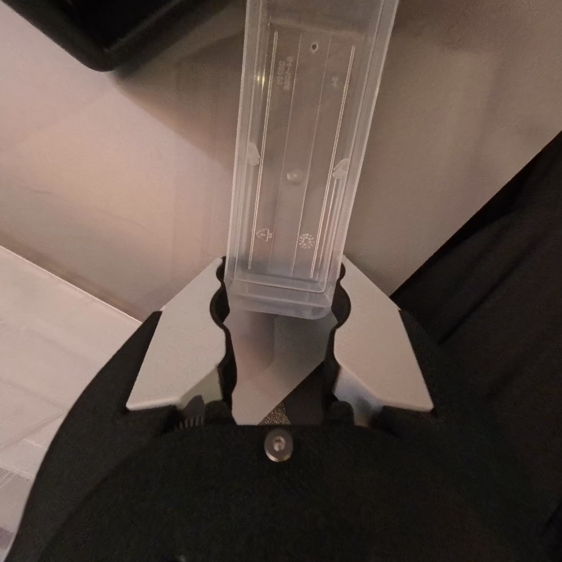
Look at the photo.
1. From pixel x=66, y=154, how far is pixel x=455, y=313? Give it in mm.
266 millimeters
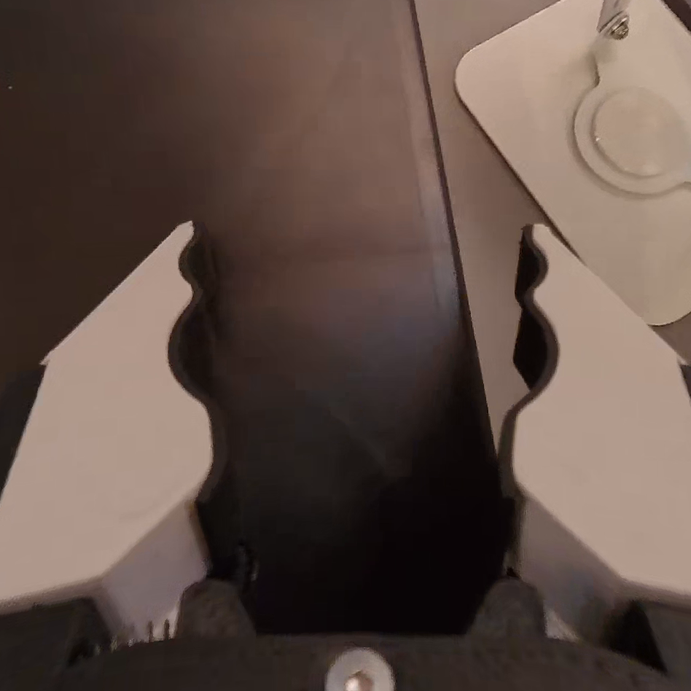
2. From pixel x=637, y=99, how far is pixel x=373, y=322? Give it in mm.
338 millimeters
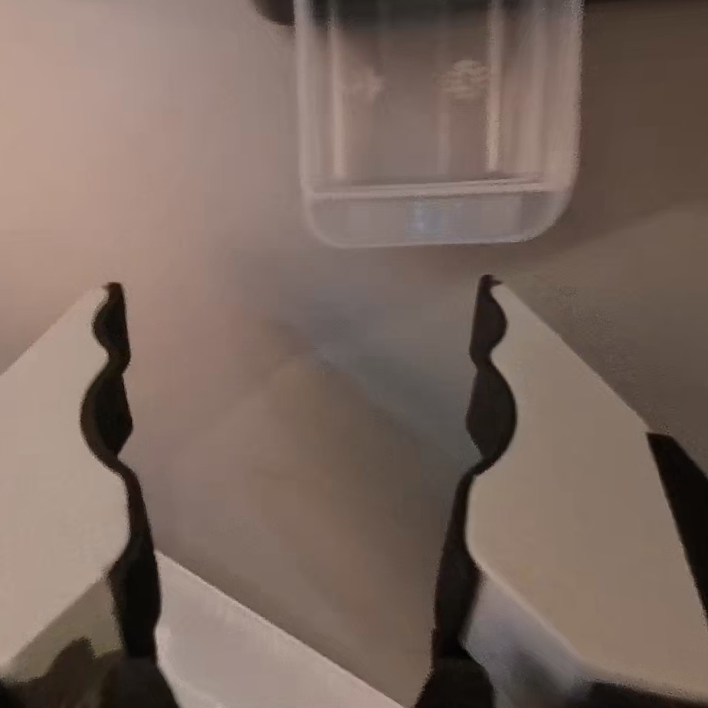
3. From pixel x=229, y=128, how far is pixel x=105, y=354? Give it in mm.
105 millimeters
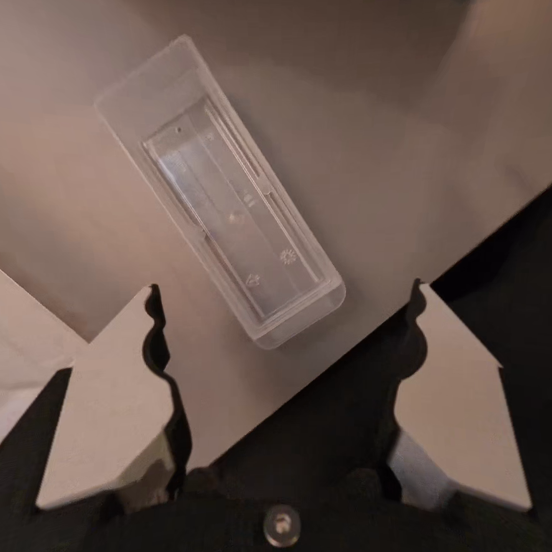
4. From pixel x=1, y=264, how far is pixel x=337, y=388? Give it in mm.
228 millimeters
